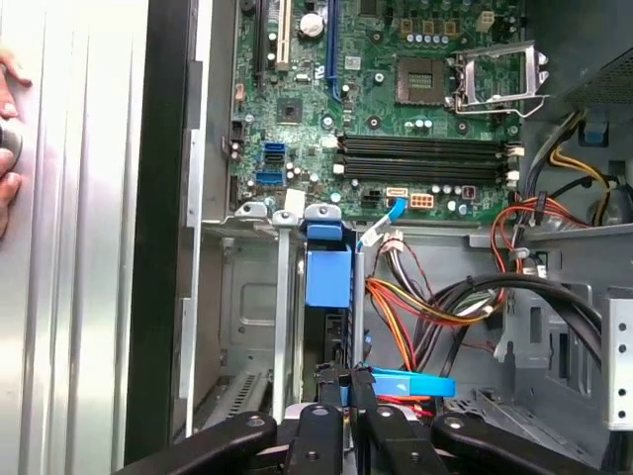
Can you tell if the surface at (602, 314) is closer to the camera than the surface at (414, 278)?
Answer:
Yes.
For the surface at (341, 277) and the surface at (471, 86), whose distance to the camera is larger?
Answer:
surface at (471, 86)
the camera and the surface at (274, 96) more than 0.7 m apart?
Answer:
No.
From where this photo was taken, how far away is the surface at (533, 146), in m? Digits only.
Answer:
0.338
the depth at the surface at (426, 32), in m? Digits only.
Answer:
0.325
